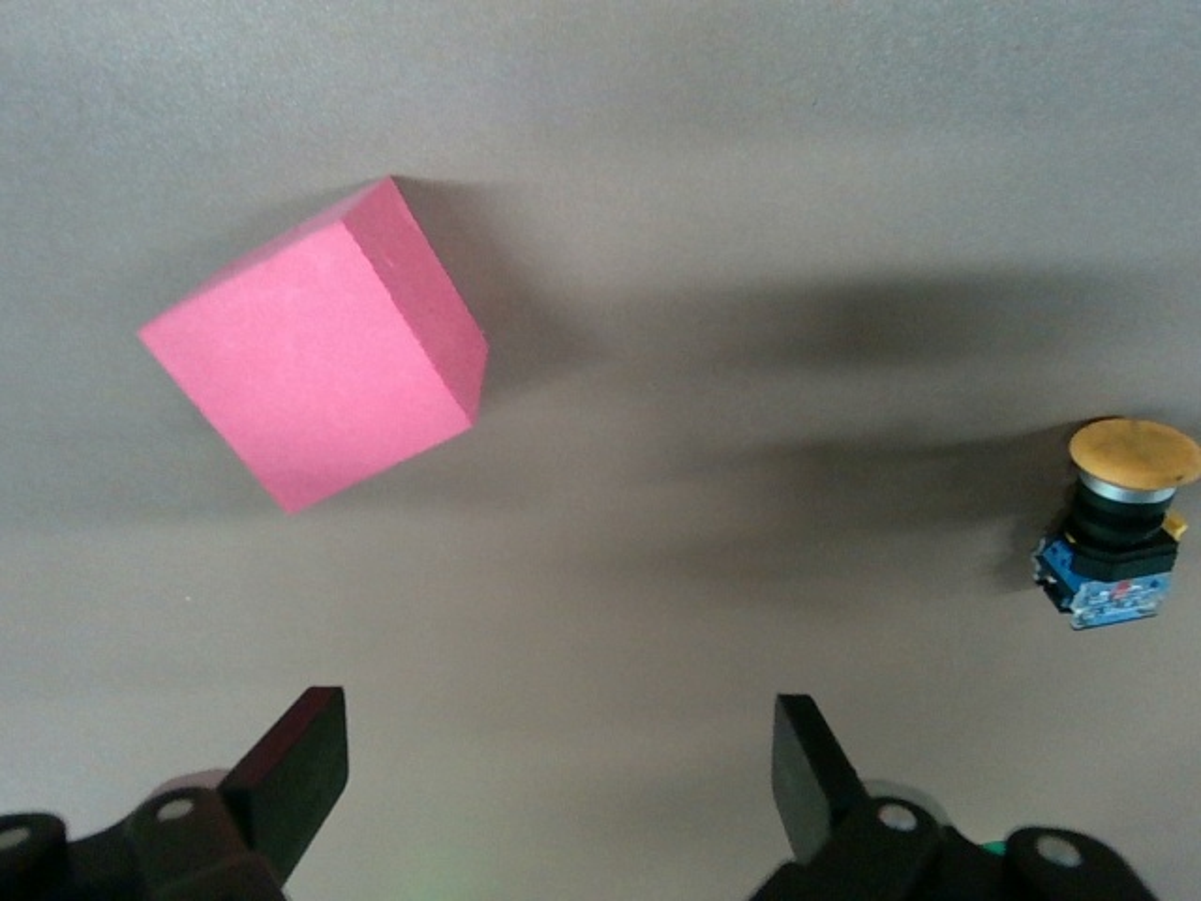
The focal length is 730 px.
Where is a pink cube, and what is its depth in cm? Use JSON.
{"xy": [331, 351], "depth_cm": 17.4}
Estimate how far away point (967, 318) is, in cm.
24.4
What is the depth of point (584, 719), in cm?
33.0
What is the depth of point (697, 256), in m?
0.227
